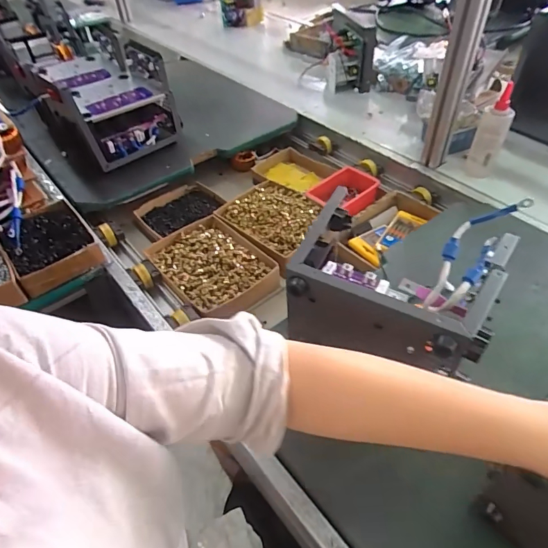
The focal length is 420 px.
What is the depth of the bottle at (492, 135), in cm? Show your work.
Opposite edges: (511, 81), (473, 177)
Physical size ≈ 19.9 cm
Size in the image = √((511 - 473)² + (177 - 81)²) = 103 px
Distance from the camera = focal length × physical size / size in the image = 420 × 19.9 / 103 = 81.1 cm
